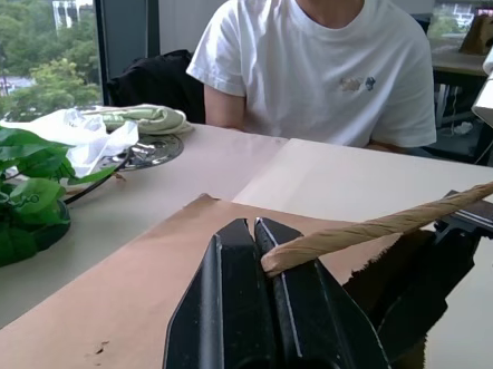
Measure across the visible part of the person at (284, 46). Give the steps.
Real size ~ 46.1 cm
Opposite edges: (197, 46), (428, 46)
Size in pixels = 428 - 197 = 231 px
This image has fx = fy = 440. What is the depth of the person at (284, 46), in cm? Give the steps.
Distance = focal length * real size / size in pixels = 440 * 46.1 / 231 = 87.8 cm
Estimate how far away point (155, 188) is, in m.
0.562
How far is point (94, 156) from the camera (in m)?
0.549
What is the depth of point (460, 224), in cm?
14.9
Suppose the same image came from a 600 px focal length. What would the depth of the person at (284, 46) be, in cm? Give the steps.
Distance = focal length * real size / size in pixels = 600 * 46.1 / 231 = 119.7 cm
